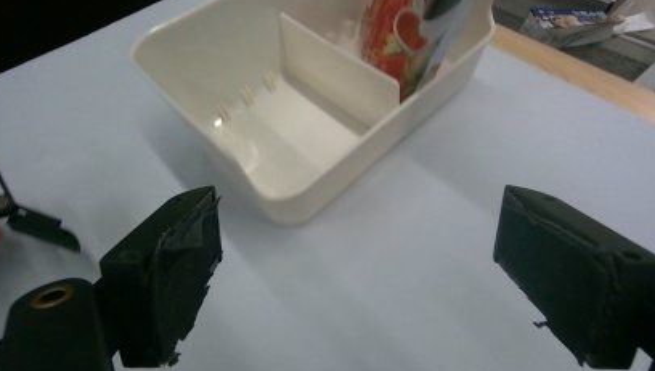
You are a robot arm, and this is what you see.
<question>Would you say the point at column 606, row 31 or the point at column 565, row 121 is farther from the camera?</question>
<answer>point at column 606, row 31</answer>
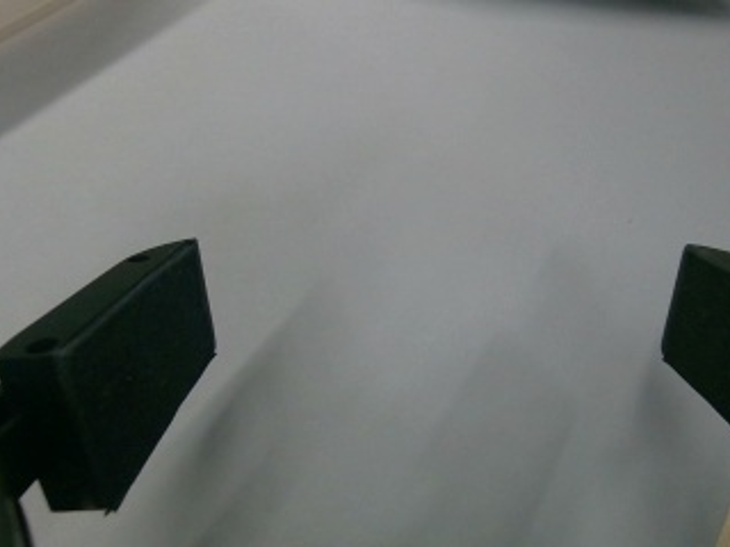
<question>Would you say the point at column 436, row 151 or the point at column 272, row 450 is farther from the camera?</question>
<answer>point at column 436, row 151</answer>
